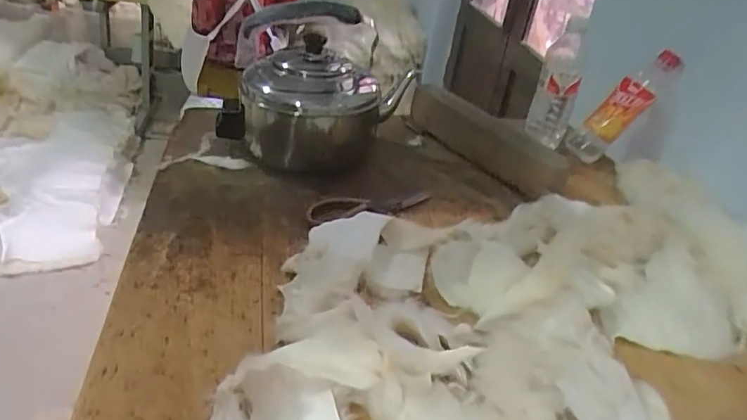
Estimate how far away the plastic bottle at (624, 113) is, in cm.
90.4
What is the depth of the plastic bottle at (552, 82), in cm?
92.6
